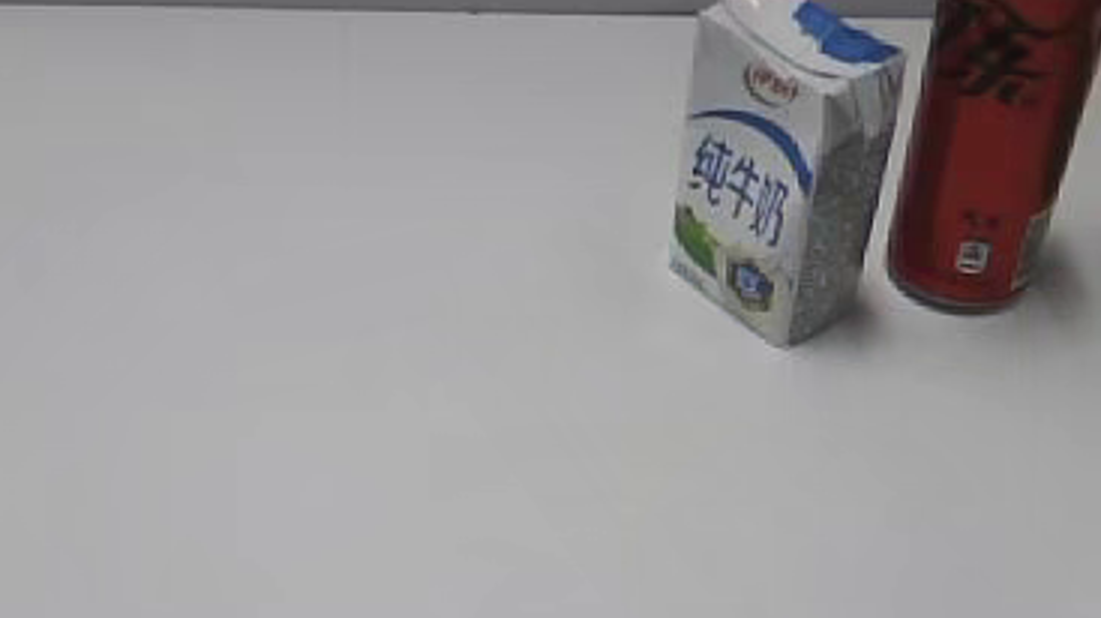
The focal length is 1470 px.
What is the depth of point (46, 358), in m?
0.497
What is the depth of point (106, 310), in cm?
51.5
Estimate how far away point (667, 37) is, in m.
0.667
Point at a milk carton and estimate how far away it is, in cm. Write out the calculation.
Pixel: (790, 91)
Edge pixels: (759, 335), (807, 2)
Apparent size = √((807 - 759)² + (335 - 2)²) = 336 px
True size ≈ 11.0 cm
Depth = focal length × true size / apparent size = 1470 × 11.0 / 336 = 48.1 cm
